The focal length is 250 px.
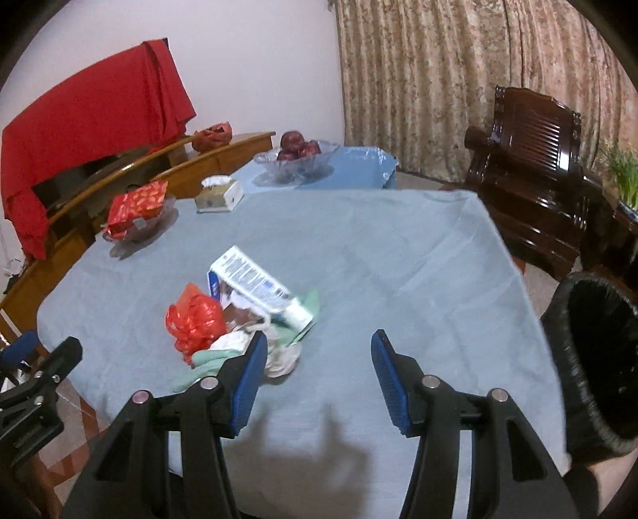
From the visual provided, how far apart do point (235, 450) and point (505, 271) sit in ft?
1.370

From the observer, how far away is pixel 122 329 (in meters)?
0.316

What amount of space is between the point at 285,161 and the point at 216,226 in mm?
254

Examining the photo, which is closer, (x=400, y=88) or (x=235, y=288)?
(x=235, y=288)

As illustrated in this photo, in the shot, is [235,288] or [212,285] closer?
[235,288]

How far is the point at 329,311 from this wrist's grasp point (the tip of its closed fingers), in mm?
182

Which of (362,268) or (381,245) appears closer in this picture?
(362,268)

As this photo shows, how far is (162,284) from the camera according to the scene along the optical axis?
0.398 metres

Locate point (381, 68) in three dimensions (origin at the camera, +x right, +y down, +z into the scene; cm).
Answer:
(58.1, -191.5, 165.2)

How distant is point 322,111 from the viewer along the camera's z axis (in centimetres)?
206.0

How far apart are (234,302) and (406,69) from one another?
2391 mm

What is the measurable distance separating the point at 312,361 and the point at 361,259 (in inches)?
7.34

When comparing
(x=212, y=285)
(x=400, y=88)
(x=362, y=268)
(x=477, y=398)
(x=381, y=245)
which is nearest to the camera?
(x=477, y=398)

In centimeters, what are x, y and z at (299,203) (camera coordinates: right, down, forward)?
(-4.7, -16.1, 56.3)

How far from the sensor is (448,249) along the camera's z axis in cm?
37.2

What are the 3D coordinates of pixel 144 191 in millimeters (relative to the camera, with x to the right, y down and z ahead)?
(-529, -243, 576)

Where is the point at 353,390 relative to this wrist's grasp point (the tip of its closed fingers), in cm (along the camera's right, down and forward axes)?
(3.3, 8.2, 9.6)

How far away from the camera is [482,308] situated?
0.271 meters

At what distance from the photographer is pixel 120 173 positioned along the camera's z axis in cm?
78.8

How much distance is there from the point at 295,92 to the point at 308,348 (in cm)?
225.9

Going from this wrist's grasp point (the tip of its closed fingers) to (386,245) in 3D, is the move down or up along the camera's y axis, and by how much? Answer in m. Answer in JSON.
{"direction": "up", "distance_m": 0.082}

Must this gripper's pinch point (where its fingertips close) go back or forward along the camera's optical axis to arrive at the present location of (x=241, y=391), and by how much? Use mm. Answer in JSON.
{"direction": "back", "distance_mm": 56}

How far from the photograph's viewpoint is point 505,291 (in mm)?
274

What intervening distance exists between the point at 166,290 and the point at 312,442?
1.186 feet

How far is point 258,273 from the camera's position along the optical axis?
30.1 centimetres

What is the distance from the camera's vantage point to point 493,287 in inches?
11.41

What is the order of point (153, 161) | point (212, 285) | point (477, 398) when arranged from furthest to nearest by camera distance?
point (153, 161) > point (212, 285) > point (477, 398)
